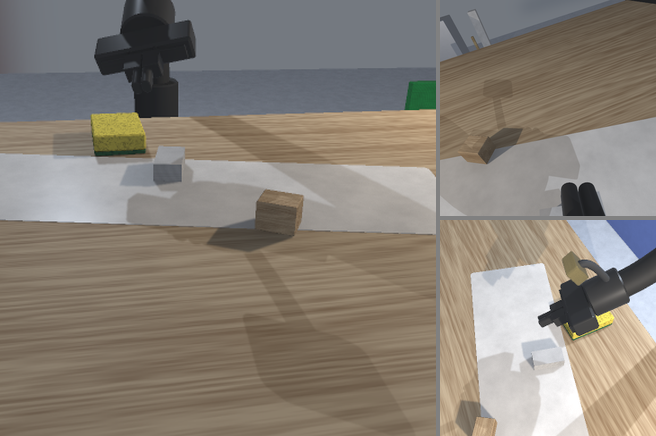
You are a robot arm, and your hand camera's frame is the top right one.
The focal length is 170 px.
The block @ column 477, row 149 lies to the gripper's left.
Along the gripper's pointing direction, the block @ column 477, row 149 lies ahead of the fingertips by 0.16 m.
